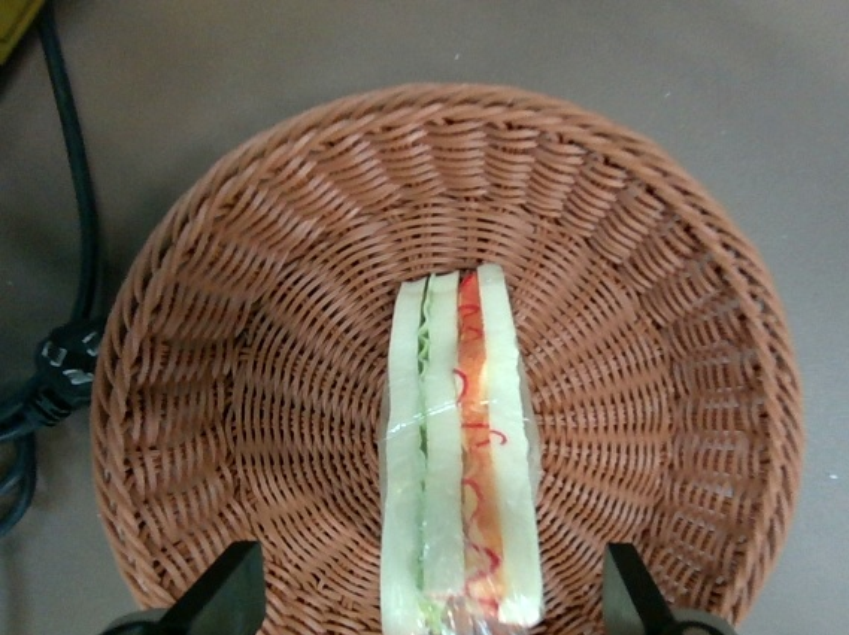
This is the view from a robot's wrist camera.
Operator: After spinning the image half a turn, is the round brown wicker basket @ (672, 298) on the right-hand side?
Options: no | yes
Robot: no
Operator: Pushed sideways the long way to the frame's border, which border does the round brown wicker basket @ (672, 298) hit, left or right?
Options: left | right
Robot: left
